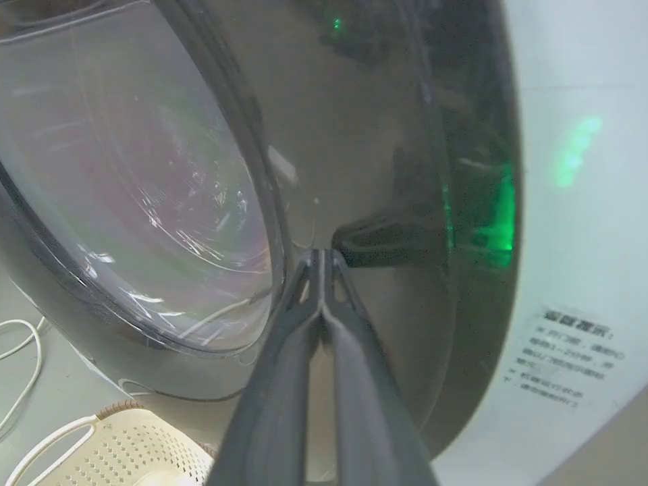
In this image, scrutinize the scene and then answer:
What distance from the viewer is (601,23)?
7.6 cm

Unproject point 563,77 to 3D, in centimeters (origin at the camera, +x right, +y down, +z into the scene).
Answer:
(6.0, -4.1, 8.2)

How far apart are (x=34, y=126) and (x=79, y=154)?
0.134ft

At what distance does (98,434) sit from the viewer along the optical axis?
410mm

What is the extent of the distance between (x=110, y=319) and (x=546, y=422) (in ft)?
1.12

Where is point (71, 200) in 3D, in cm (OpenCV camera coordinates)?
(-22.9, -3.8, 28.9)

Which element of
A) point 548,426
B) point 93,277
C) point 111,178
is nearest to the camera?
point 548,426

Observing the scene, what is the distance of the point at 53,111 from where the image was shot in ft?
0.80

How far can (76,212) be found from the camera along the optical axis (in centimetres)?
29.3

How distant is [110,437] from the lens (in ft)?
1.39

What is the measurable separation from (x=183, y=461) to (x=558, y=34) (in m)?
0.60

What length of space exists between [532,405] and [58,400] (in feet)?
2.46

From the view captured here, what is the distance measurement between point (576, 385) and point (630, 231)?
70mm

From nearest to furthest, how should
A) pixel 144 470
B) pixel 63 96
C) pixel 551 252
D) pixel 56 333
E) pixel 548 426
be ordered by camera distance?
pixel 551 252 < pixel 548 426 < pixel 63 96 < pixel 144 470 < pixel 56 333

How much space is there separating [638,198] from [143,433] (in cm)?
56.7

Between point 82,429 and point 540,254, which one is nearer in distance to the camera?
point 540,254

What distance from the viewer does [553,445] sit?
151 millimetres

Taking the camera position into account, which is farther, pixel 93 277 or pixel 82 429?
pixel 82 429

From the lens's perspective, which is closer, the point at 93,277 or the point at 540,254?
the point at 540,254

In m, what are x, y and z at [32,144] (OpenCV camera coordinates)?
(-0.246, -0.083, 0.263)

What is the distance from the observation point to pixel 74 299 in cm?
30.7

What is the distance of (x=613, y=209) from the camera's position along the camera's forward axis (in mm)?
95

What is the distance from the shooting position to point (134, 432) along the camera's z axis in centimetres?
44.1
